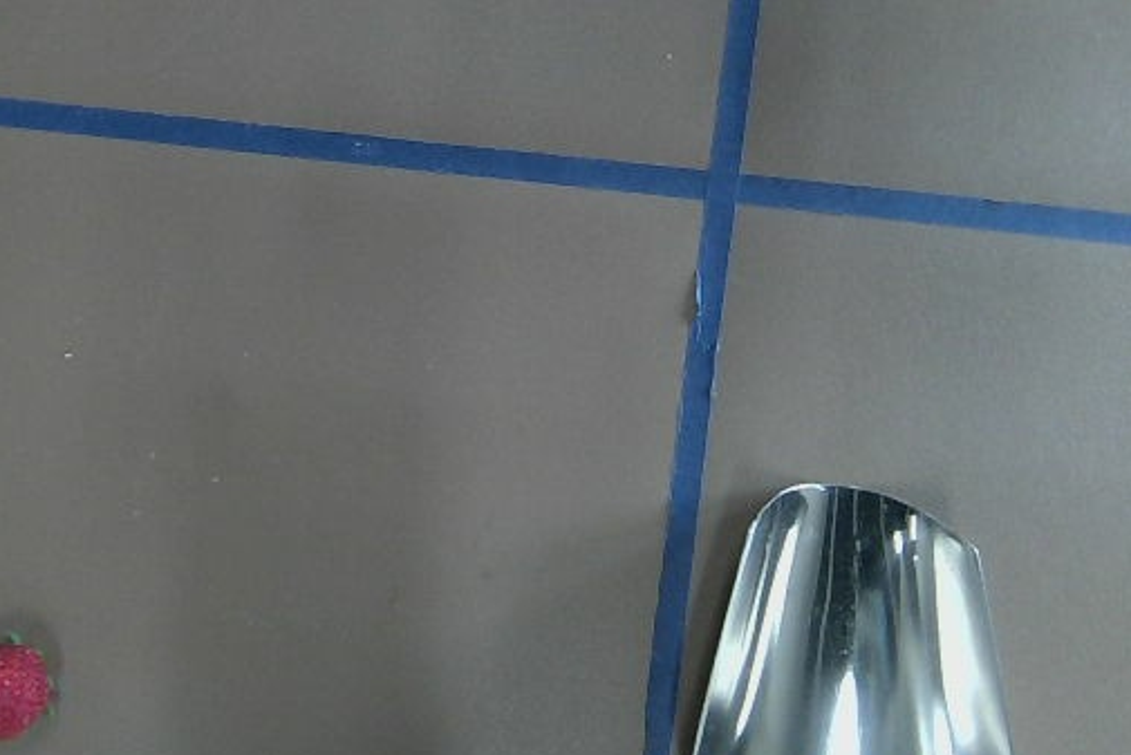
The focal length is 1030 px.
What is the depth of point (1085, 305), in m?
0.338
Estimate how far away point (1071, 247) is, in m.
0.338
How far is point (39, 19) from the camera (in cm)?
35.7
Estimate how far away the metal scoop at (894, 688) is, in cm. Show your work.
Real span ≈ 9.1 cm
Opposite edges: (708, 688), (999, 688)
Apparent span = 999 − 708 = 291 px
Distance from the camera = focal length × real span ÷ apparent span = 1030 × 9.1 ÷ 291 = 32.2 cm
